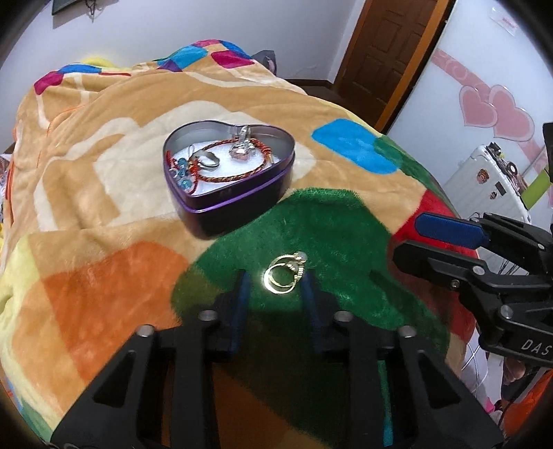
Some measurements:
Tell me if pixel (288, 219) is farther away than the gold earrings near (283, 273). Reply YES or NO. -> YES
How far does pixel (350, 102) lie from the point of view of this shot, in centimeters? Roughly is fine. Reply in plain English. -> In this image, the depth of pixel (350, 102) is roughly 175 centimeters.
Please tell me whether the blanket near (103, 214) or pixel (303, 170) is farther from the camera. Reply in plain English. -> Out of the blanket near (103, 214) and pixel (303, 170), the one further from the camera is pixel (303, 170).
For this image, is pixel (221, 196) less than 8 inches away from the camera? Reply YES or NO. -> YES
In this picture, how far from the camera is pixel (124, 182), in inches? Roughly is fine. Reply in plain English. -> Seen from the camera, pixel (124, 182) lies at a depth of 6 inches.
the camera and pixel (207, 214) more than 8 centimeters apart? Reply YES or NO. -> YES
